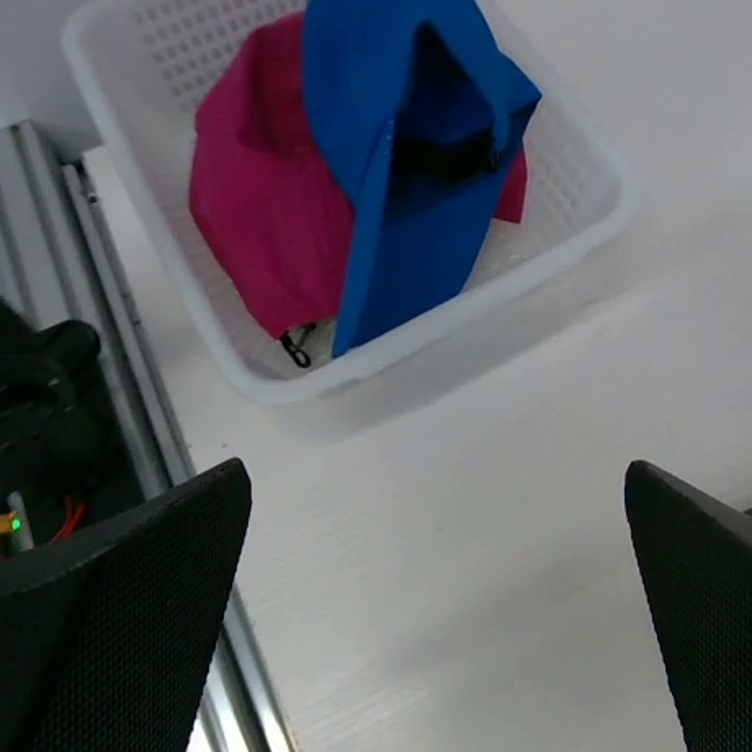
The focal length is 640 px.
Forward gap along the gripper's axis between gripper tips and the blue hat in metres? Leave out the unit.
0.263
